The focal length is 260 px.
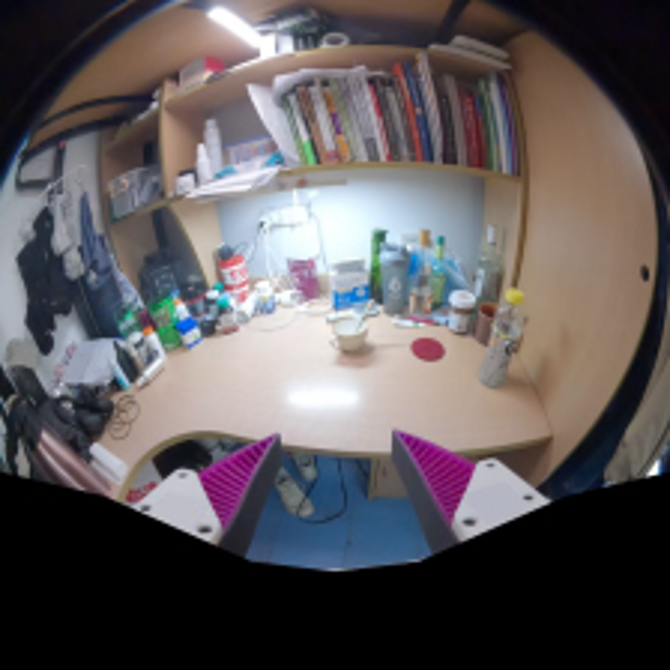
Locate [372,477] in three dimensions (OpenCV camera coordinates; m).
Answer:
(0.136, 0.544, 0.879)

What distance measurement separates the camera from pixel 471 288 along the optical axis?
31.00 inches

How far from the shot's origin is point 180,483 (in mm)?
79

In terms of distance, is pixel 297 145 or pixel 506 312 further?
pixel 297 145

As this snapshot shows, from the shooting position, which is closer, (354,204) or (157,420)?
(157,420)

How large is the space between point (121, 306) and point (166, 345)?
279 mm

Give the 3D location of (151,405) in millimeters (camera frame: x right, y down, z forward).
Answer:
(-504, 195, 556)

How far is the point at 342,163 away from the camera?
548 mm

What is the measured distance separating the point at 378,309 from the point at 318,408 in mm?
432

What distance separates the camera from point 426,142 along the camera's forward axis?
1.563ft

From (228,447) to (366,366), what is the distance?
2.913 feet

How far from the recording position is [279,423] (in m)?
0.518

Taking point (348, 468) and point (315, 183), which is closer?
point (315, 183)

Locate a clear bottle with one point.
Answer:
(501, 336)

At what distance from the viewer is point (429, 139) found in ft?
1.550

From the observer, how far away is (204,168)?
1.860 feet

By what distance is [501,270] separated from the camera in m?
0.677

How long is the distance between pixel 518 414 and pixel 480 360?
7.86 inches
